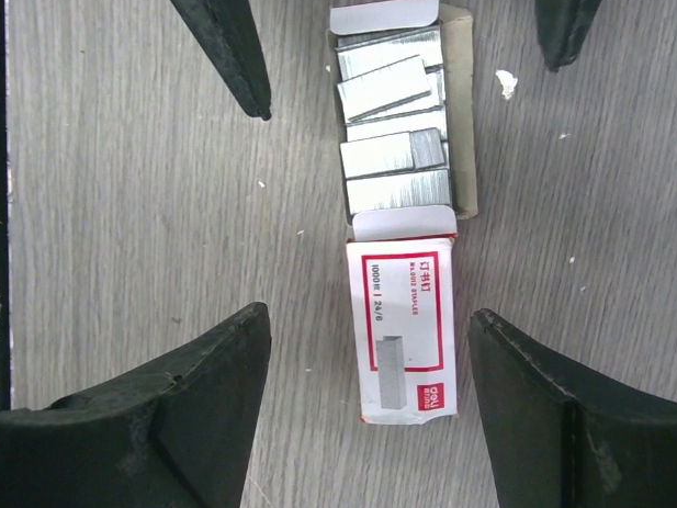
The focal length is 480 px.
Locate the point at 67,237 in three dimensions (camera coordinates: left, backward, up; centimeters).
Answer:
(11.1, -20.4, 0.7)

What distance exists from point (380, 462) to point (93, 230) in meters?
0.15

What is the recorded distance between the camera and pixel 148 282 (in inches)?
7.90

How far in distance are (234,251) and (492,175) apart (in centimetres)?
10.3

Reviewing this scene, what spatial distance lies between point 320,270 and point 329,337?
0.03m

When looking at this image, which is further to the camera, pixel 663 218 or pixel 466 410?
pixel 466 410

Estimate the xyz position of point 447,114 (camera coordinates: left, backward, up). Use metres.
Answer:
(-0.038, -0.164, 0.049)

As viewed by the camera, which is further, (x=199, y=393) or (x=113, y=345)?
(x=113, y=345)

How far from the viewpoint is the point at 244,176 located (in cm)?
18.5

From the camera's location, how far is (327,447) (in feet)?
0.65

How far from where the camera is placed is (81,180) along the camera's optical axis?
198mm

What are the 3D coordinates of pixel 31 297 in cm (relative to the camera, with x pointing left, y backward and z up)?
(13.1, -21.2, -1.9)

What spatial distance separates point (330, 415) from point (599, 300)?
115mm

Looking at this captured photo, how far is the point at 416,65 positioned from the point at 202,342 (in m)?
0.11

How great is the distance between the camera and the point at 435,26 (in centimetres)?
15.5

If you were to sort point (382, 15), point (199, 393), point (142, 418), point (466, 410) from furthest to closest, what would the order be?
point (466, 410), point (382, 15), point (199, 393), point (142, 418)

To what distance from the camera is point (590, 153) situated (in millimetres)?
160

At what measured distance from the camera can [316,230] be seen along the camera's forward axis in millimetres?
184

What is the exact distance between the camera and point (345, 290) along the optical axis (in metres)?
0.18

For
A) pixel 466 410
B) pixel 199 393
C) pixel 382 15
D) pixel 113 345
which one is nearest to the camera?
pixel 199 393

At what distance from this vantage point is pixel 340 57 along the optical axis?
0.16m

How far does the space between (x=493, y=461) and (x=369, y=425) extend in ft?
0.27

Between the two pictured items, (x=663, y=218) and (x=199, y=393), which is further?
(x=663, y=218)
